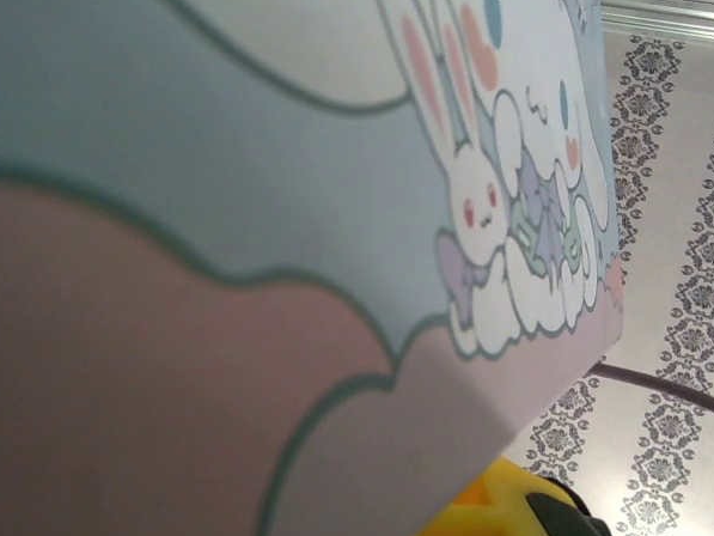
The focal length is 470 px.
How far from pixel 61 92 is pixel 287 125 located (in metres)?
0.021

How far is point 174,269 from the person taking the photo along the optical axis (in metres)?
0.041

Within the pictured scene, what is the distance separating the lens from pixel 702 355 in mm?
624

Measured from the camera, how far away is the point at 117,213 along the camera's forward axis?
37 mm

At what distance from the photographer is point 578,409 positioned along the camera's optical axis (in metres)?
0.646

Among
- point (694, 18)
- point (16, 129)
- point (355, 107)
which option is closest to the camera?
point (16, 129)

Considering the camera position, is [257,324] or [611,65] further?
[611,65]

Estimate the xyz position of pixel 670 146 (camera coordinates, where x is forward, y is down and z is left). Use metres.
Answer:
(0.642, -0.166, -0.428)

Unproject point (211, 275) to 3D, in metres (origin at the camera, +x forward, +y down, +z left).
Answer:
(0.043, 0.001, 0.013)

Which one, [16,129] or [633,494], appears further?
[633,494]

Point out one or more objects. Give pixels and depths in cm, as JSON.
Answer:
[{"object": "tin", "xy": [275, 215], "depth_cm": 4.8}]

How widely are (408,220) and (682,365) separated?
0.721 m

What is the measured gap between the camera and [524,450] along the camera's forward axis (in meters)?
0.655

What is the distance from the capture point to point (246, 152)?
0.152 feet

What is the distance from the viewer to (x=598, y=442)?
640mm

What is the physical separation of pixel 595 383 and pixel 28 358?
72.0 centimetres

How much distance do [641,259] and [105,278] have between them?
2.394 feet

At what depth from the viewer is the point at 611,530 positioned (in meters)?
0.633
